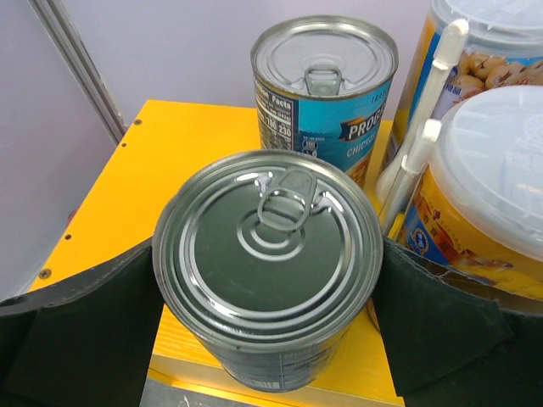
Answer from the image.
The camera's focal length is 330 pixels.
Question: Judging by the photo, are the gripper fingertips left of the white lid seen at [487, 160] or right of it?
Answer: left

Question: If the tin seen at [268, 241] marks the destination, how far should the white lid seen at [487, 160] travel left/right, up/down and forward/back as the camera sees it? Answer in centimeters. Positive means right and up and forward.
Answer: -6.5, -2.6, 2.0

